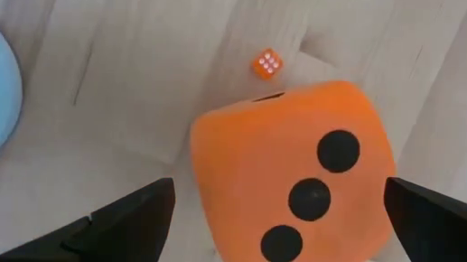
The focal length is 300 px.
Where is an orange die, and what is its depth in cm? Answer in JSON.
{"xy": [267, 64], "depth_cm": 17.4}
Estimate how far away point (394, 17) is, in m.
0.184
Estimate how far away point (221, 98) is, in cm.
18.0
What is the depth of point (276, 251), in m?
0.118
